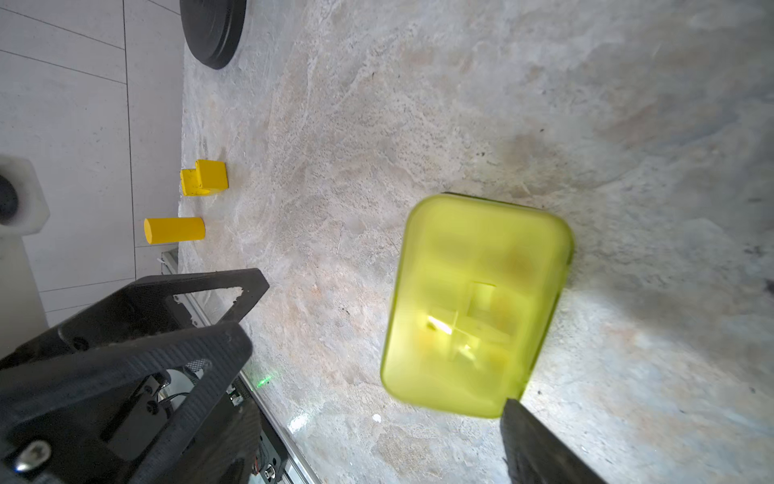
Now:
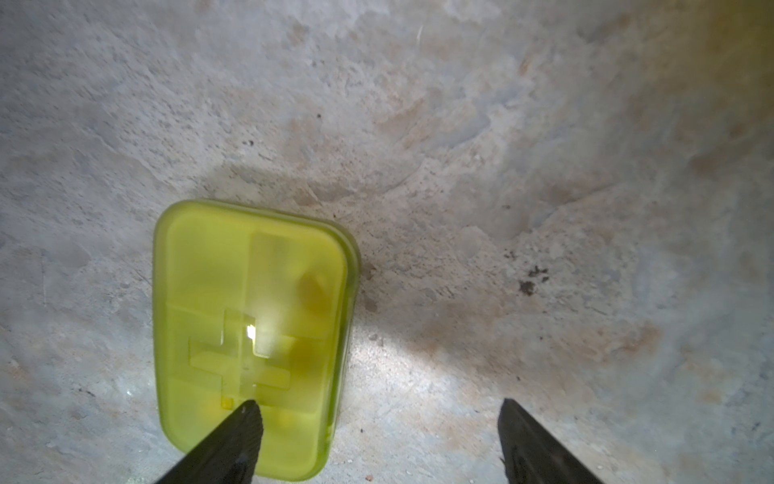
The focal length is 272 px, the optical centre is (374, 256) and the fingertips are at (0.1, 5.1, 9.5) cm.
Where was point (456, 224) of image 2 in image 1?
[679, 216]
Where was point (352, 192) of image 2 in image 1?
[563, 187]
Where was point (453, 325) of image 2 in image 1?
[661, 315]
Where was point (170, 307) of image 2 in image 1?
[417, 265]
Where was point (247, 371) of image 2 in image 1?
[460, 319]
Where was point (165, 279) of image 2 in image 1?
[415, 245]
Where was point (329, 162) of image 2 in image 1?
[545, 164]
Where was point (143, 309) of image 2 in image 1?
[388, 263]
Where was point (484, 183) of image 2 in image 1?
[723, 177]
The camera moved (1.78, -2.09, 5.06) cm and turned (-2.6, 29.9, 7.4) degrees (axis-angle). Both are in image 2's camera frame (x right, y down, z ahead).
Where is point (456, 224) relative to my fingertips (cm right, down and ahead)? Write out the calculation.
Match in image 1: (679, 216)
Lens distortion: small
With the camera's turn undone = (679, 216) rotated by (2.6, -29.9, -7.4) degrees = (460, 197)
Disparity in y = 197 - 224 = -27 px
Pixels from centre = 197 - 256 = -59 px
Depth = (focal length * move down - pixels from centre * move ahead) / disparity = (272 * (-2.09) - (-59) * 5.06) / (-27) = (-568.48 - (-298.54)) / (-27) = -269.94 / (-27) = 10.0 cm
Right of the camera = (x - centre x) * depth / focal length = (456 - 374) * 10.0 / 272 = 3.0 cm
Down from the camera = (y - centre y) * depth / focal length = (224 - 256) * 10.0 / 272 = -1.2 cm
From the fingertips = (right, down, depth) - fingertips = (3.0, -1.2, 10.0) - (0.1, 5.1, 9.5) = (2.9, -6.3, 0.5) cm
Is that point where the fingertips would close? no
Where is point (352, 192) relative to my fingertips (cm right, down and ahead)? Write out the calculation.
Match in image 1: (563, 187)
Lens distortion: small
With the camera's turn undone = (563, 187) rotated by (2.6, -29.9, -7.4) degrees = (390, 175)
Disparity in x = 390 - 352 = 38 px
Pixels from centre = 390 - 374 = 16 px
Depth = (focal length * move right - pixels from centre * move ahead) / disparity = (272 * 1.78 - 16 * 5.06) / 38 = (484.16 - 80.96) / 38 = 403.2 / 38 = 10.6 cm
Right of the camera ≈ -0.9 cm
Down from the camera ≈ -2.3 cm
From the fingertips = (right, down, depth) - fingertips = (-0.9, -2.3, 10.6) - (0.1, 5.1, 9.5) = (-1.0, -7.4, 1.1) cm
Is that point where the fingertips would close? no
